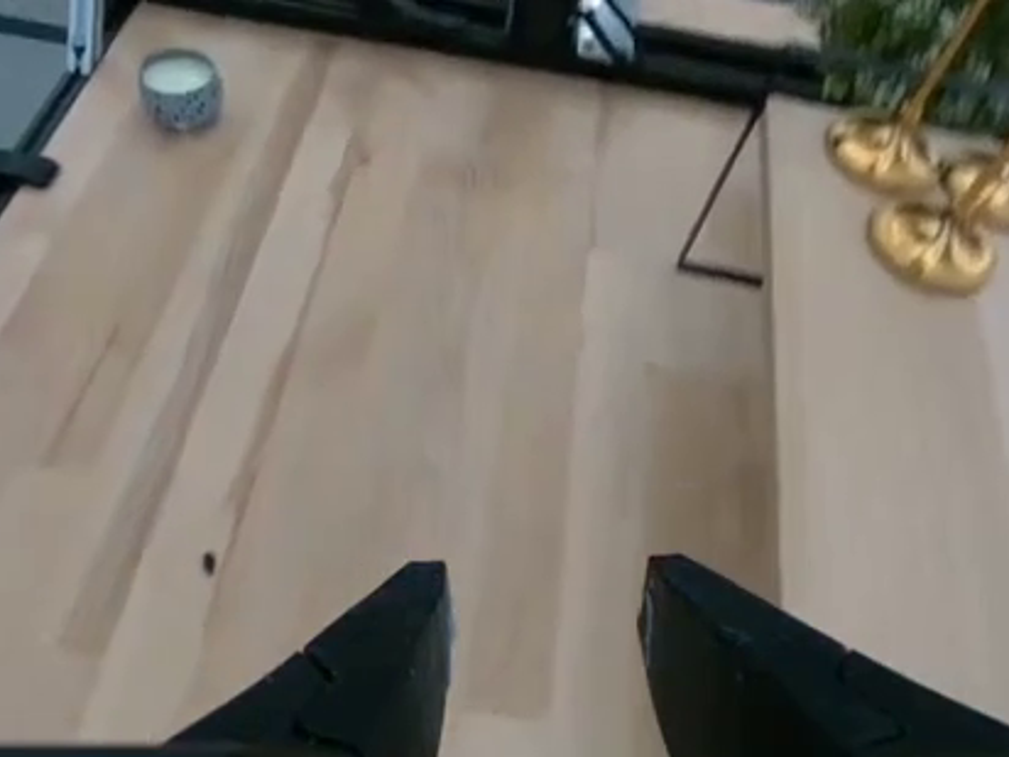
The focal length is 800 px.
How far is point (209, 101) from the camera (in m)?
0.618
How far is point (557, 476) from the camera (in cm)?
49.9
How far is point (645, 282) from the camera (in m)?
0.591
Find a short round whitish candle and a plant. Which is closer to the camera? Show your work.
Short round whitish candle: pixel (180, 77), depth ≈ 60.6 cm
Plant: pixel (1002, 96), depth ≈ 51.8 cm
Depths: 51.8 < 60.6
Answer: plant
